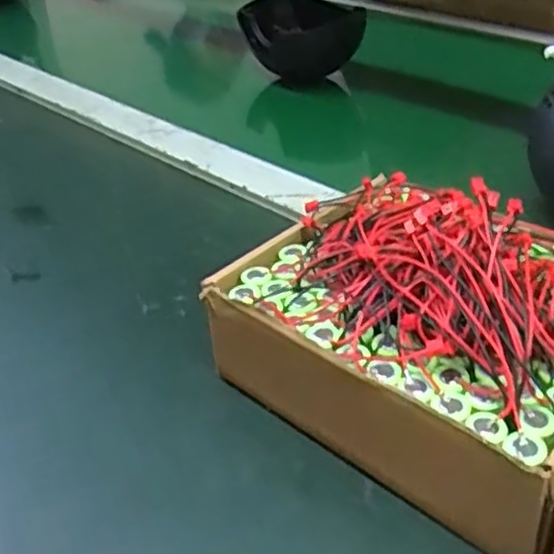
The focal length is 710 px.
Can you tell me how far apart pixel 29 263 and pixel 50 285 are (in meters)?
0.029

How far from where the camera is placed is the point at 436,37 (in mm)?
820

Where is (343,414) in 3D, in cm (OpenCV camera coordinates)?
(2.6, 5.4, 28.5)

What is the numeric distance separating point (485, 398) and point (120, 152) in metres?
0.397

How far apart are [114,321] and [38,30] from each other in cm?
82.6

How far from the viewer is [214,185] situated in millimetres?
515

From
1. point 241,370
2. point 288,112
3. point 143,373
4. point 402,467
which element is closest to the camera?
point 402,467

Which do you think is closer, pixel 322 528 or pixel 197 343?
pixel 322 528

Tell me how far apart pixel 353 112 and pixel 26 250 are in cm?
37.6

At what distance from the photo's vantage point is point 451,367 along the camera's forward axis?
26.8cm

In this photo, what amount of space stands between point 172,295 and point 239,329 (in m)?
0.099

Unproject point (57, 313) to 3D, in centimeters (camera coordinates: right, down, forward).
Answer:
(-11.8, 1.9, 39.5)

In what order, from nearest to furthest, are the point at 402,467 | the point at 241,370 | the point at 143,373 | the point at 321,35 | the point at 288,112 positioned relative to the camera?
the point at 402,467
the point at 241,370
the point at 143,373
the point at 321,35
the point at 288,112

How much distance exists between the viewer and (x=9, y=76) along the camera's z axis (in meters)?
0.692

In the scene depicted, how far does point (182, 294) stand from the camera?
40.1cm

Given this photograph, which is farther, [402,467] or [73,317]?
[73,317]

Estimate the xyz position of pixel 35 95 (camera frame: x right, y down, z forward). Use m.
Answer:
(-0.228, -0.172, 0.676)

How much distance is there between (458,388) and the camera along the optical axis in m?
0.257

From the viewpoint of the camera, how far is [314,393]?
291 mm

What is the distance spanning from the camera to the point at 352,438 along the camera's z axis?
0.288 metres

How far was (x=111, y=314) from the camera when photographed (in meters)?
0.389

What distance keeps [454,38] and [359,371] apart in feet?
2.188

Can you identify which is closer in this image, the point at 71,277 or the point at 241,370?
the point at 241,370
